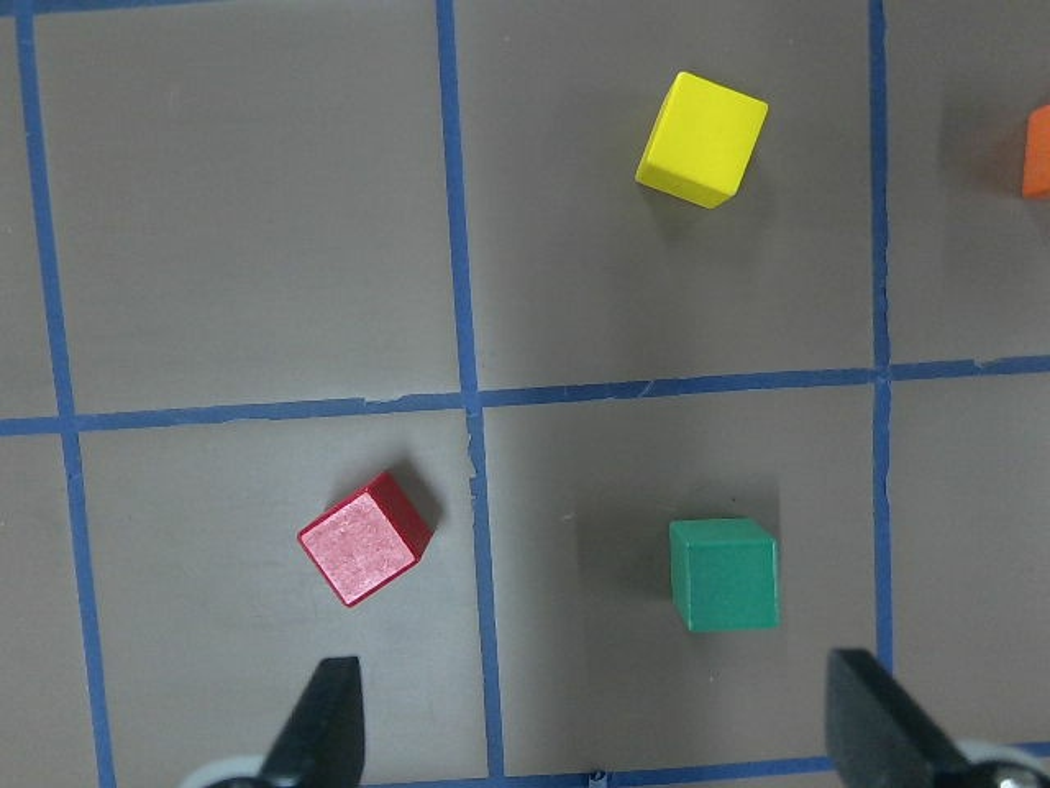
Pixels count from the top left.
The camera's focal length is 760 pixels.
Grasp planning: width of the red block near (373,534)? Measure in cm. Answer in a sentence.

The red block near (373,534) is roughly 6.2 cm across.

what is distance of the red block near (373,534) to the camera
Measure in cm. Answer in a sentence.

The red block near (373,534) is at a depth of 40.4 cm.

